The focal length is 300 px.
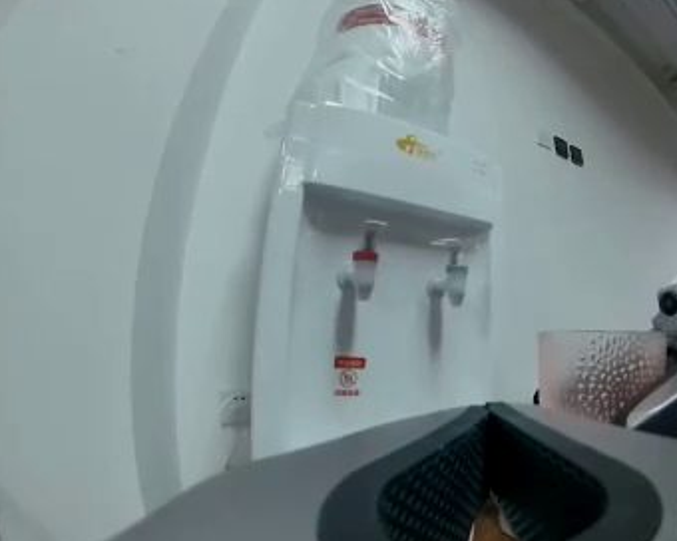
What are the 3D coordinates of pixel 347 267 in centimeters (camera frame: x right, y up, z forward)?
(1.0, 0.3, 33.9)

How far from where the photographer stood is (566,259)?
3.187 feet

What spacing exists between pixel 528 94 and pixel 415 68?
1.073 metres

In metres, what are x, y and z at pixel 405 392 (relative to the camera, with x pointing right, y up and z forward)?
(0.076, -0.149, 0.341)

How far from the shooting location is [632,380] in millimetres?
97

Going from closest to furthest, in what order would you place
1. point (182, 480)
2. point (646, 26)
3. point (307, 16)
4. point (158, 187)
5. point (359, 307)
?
point (359, 307) → point (158, 187) → point (182, 480) → point (307, 16) → point (646, 26)

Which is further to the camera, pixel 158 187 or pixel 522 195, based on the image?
pixel 522 195

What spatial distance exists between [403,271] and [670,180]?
107.87 inches

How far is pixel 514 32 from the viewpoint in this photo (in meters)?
1.075

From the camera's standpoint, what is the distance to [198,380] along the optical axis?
650 mm

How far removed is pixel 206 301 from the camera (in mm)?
674

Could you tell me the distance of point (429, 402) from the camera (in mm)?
344

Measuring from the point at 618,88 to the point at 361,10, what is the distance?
2244 mm

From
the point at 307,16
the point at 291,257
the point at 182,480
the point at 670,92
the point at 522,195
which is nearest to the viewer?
the point at 291,257

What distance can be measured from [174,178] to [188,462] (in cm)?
60.7

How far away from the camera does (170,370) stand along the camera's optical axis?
1.954 ft

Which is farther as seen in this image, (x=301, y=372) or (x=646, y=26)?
(x=646, y=26)

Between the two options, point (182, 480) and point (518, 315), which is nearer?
point (182, 480)

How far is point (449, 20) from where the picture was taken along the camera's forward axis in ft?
1.447

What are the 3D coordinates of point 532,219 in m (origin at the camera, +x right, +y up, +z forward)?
(0.718, 0.193, 0.952)

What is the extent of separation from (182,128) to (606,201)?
1720 mm

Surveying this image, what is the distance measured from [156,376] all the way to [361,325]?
424 millimetres

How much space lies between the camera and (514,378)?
0.852 meters
